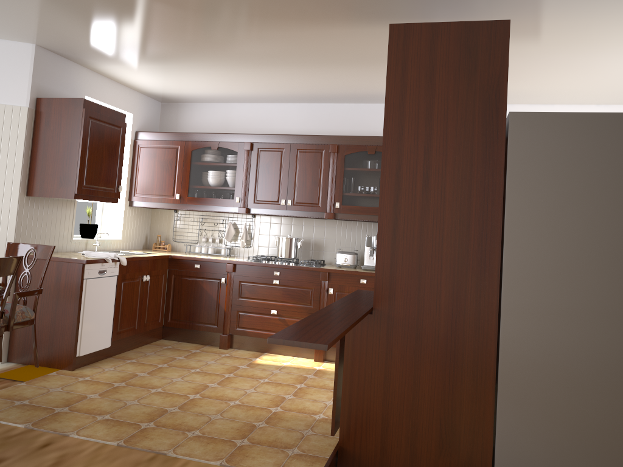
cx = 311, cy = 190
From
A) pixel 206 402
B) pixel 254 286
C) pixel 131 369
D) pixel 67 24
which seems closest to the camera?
pixel 206 402

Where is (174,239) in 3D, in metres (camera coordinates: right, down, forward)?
(-1.48, 0.53, 5.82)

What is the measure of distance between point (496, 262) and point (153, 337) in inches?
142

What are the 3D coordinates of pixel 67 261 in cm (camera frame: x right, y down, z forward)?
(-182, 53, 400)

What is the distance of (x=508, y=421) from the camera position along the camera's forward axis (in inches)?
93.4

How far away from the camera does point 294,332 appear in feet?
5.97

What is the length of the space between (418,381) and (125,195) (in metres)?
3.87

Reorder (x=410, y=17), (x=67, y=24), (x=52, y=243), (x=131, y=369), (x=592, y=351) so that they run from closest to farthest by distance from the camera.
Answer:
(x=592, y=351) → (x=410, y=17) → (x=67, y=24) → (x=131, y=369) → (x=52, y=243)

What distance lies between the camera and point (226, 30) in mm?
3626

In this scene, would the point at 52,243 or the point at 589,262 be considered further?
the point at 52,243

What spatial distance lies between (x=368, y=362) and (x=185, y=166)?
3361mm

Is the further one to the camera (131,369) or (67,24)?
(131,369)

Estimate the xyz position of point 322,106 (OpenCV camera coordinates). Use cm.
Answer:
(11, -87, 553)

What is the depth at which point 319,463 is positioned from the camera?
105 inches

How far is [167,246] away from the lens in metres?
5.66

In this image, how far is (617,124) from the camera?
7.75 feet

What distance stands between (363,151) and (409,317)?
8.43 ft

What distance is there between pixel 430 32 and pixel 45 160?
310 centimetres

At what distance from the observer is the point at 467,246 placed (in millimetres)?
2477

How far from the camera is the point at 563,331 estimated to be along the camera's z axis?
2.35m

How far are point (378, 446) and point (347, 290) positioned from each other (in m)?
2.23

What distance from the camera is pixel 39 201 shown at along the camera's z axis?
4.31 m

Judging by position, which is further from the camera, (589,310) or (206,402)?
(206,402)
